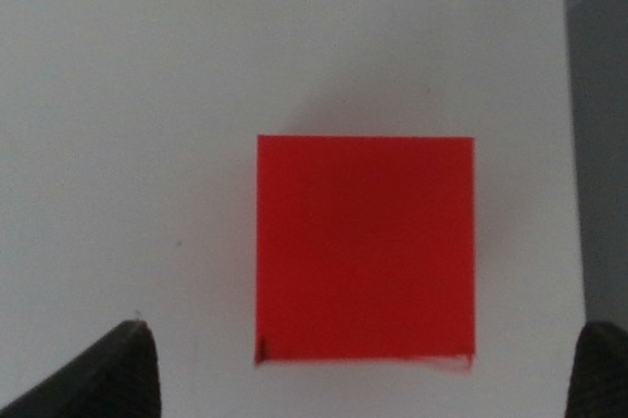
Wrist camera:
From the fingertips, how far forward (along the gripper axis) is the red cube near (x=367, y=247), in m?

Looks like 0.040m.

